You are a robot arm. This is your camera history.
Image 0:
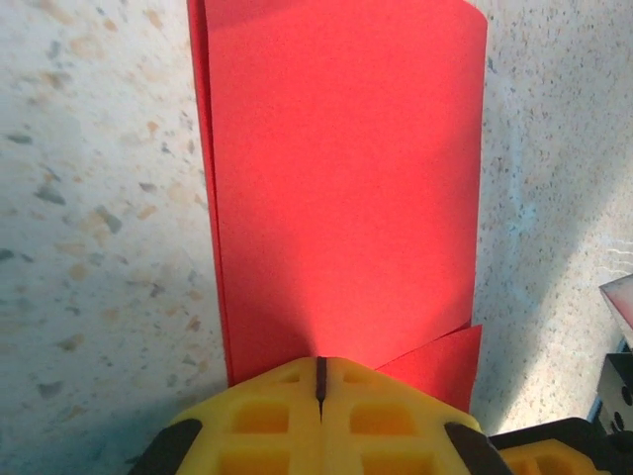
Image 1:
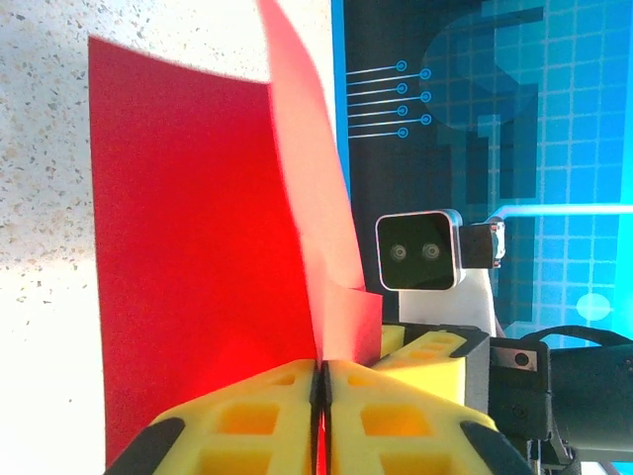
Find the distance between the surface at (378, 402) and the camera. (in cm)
6.9 cm

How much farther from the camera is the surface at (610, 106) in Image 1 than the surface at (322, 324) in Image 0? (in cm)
45.3 cm

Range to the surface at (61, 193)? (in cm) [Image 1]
19.5 cm

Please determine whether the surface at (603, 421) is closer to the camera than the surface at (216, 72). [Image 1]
yes

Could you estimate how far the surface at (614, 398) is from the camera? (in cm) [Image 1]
20.3 cm

